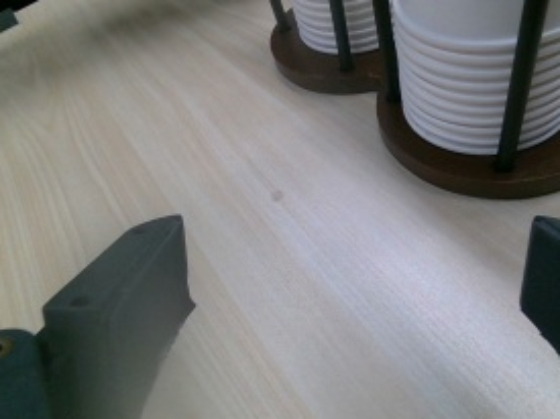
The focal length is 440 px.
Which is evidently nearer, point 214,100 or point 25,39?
point 214,100

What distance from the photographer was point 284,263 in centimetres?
18.5

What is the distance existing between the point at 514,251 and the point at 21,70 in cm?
38.8

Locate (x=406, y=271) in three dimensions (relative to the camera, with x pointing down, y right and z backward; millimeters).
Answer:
(24, 48, -166)

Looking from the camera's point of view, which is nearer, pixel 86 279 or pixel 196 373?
pixel 86 279

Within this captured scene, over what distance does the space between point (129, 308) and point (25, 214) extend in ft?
0.71

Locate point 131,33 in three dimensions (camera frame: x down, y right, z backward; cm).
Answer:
(-14.0, -11.7, -36.0)

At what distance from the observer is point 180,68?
305mm

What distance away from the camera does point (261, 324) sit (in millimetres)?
172

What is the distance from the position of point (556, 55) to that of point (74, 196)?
238 millimetres

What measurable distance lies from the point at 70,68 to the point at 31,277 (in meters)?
0.20

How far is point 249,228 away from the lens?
0.20m

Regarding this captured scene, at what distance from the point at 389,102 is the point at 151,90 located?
16.5 centimetres

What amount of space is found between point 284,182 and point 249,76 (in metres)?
0.10

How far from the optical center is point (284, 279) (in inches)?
7.11

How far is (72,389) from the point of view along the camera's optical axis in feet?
0.23

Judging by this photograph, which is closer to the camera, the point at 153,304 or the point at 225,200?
the point at 153,304

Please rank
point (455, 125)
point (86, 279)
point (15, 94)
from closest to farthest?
1. point (86, 279)
2. point (455, 125)
3. point (15, 94)

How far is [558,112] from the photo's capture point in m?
0.16

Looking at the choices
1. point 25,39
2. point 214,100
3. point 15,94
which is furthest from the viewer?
point 25,39

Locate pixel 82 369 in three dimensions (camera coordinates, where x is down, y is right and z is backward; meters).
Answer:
(0.024, -0.029, -0.068)

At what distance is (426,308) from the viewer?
155mm

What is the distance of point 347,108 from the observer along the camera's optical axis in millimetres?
231
